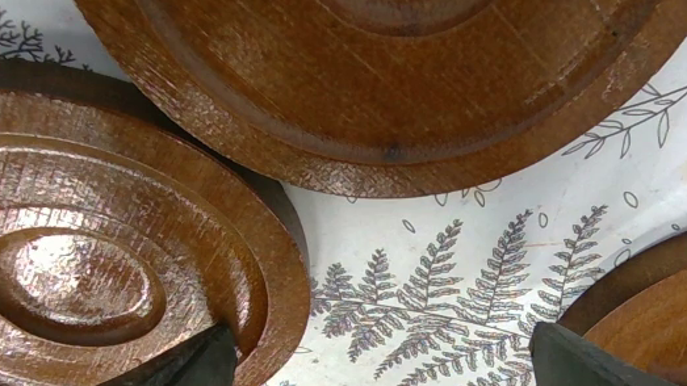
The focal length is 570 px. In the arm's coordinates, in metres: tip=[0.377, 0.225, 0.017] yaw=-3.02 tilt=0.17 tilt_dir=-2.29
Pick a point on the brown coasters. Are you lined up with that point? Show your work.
Brown coasters: at (72, 244)
Spot straight below the gripper: (376, 296)
Gap right in the image ≈ -0.069 m
Gap up in the image ≈ 0.033 m
Image right, in the arm's axes = (cos(yaw), sin(yaw)) = (cos(-3.02), sin(-3.02)) = (-0.993, -0.121)
Image up, in the arm's axes = (-sin(yaw), cos(yaw)) = (0.121, -0.993)
Move = gap right × image right + gap up × image up = -0.069 × (-0.993, -0.121) + 0.033 × (0.121, -0.993) = (0.073, -0.024) m
New position = tip + move = (0.377, 0.225) + (0.073, -0.024) = (0.450, 0.201) m
Distance to move = √(0.073² + (-0.024)²) = 0.077 m
Lined up (within 0.02 m)? 0.077 ≥ 0.02, so no
